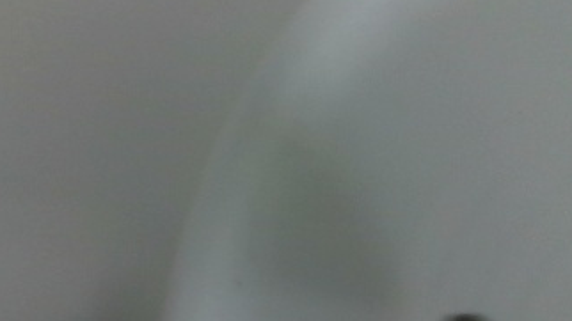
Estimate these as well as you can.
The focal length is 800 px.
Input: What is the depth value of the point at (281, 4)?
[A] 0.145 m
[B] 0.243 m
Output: [A]
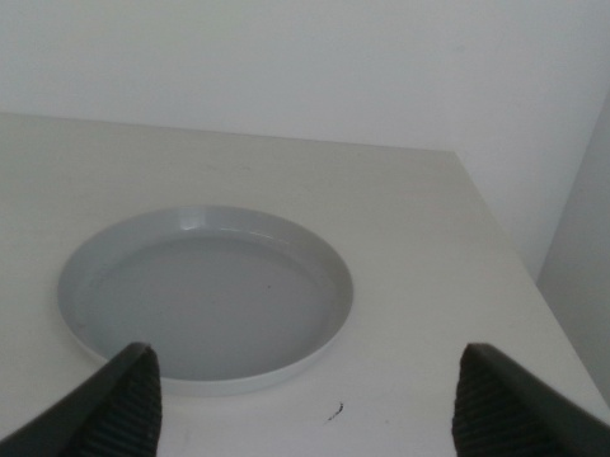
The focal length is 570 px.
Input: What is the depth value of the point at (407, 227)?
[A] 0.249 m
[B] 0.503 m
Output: [B]
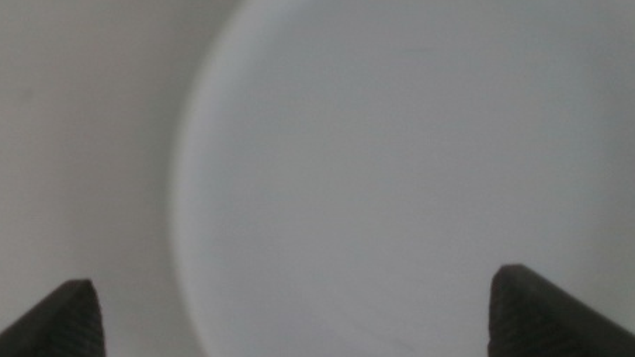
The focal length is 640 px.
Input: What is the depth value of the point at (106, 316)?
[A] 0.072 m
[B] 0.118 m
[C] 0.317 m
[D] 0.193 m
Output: [D]
